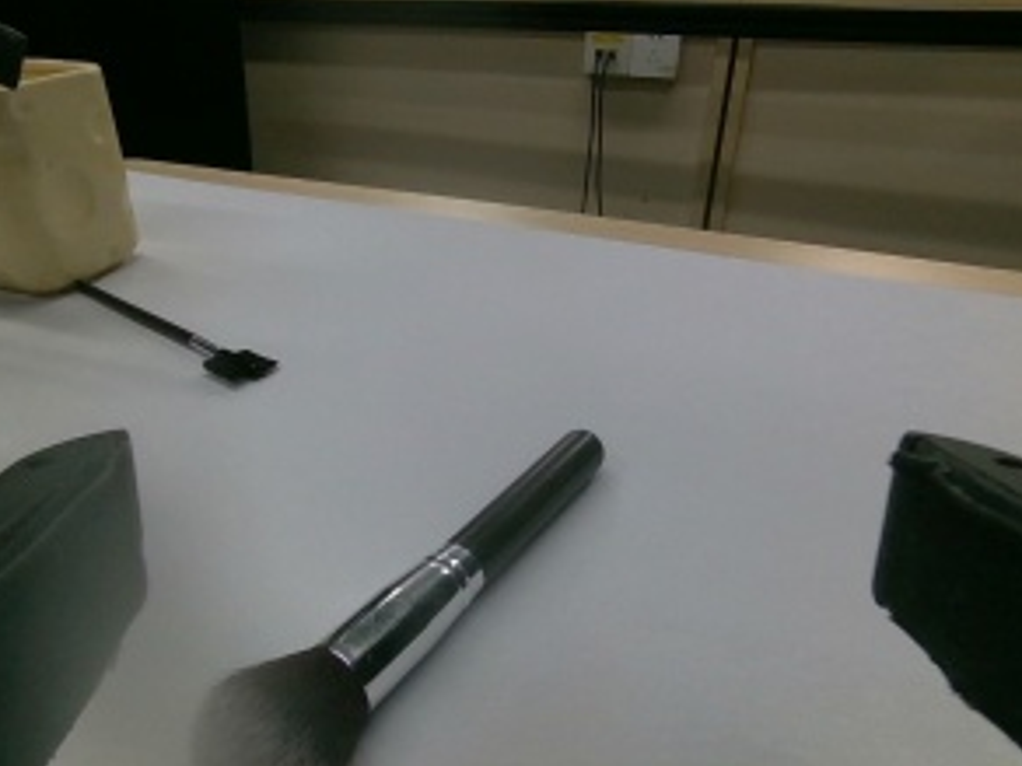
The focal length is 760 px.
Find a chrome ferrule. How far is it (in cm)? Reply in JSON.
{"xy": [393, 631], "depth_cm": 19.4}
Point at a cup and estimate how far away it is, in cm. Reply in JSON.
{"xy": [26, 190], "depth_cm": 38.1}
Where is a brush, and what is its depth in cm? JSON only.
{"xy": [285, 715], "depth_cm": 16.4}
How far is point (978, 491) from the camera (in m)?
0.077
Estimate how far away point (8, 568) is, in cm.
6.2
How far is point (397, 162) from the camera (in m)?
1.661
